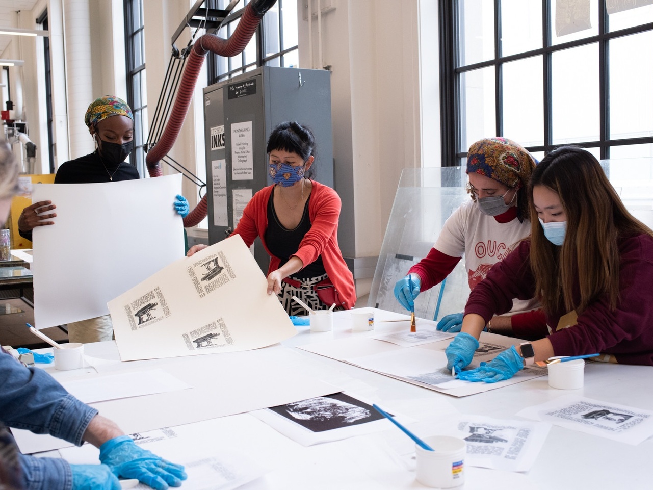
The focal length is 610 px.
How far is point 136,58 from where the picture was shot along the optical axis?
750 centimetres

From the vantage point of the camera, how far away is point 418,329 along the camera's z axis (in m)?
2.07

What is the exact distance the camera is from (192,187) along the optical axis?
6106mm

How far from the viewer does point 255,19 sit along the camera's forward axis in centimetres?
364

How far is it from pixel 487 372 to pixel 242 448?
668mm

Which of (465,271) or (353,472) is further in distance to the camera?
(465,271)

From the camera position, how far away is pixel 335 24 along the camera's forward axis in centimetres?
364

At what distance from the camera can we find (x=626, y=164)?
2.25m

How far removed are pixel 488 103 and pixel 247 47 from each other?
2697 millimetres

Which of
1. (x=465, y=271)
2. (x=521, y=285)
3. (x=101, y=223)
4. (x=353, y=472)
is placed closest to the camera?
(x=353, y=472)

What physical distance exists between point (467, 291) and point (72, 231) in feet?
5.49

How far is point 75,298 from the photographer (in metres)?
2.21

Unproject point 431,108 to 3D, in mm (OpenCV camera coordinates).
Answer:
(573, -746, 3344)

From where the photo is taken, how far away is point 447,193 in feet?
9.77

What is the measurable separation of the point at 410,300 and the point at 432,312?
0.87 metres

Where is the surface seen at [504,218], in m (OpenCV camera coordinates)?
(0.62, -0.09, 2.13)

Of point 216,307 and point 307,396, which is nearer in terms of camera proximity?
point 307,396

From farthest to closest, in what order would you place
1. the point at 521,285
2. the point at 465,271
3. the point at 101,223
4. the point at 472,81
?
the point at 472,81
the point at 465,271
the point at 101,223
the point at 521,285

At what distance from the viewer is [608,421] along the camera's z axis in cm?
118

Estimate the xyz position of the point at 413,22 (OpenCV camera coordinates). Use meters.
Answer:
(0.47, -1.19, 3.26)

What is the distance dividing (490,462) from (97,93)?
8.13 m

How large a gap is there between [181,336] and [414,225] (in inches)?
61.1

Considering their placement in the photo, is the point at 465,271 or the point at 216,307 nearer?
the point at 216,307
